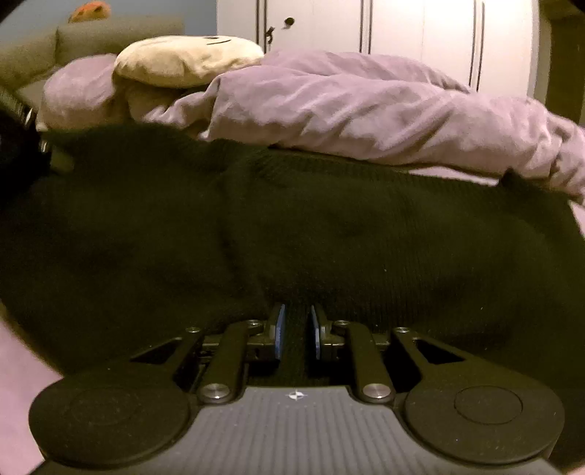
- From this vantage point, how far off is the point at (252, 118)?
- 0.38m.
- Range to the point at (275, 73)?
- 0.41m.
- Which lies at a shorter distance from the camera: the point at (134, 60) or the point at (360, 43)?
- The point at (134, 60).
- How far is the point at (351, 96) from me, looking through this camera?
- 0.37m.
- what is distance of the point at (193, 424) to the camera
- 0.04m.
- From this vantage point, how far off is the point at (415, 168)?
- 0.38m.
